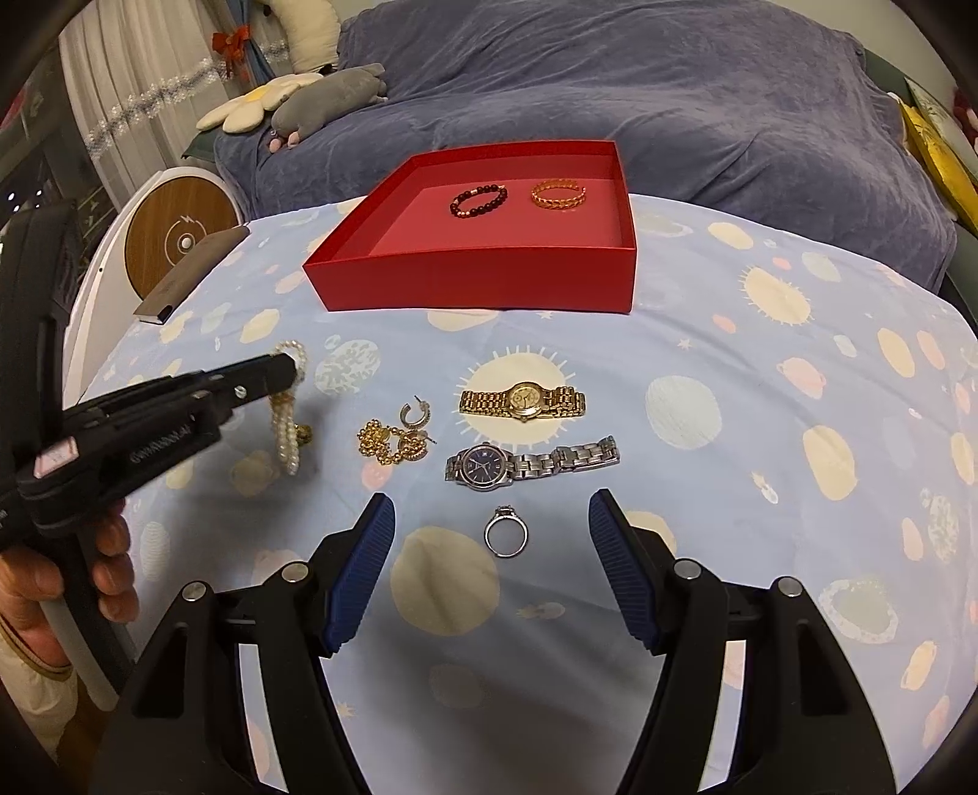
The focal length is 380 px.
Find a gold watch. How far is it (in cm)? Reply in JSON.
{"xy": [524, 401], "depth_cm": 20.4}
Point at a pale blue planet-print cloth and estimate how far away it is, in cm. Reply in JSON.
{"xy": [786, 395], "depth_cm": 17.7}
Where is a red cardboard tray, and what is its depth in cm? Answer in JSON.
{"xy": [497, 258], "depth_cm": 21.7}
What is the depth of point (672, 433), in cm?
18.0
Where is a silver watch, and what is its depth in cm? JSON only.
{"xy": [483, 468], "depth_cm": 18.4}
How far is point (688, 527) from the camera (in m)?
0.150
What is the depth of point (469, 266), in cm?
22.7
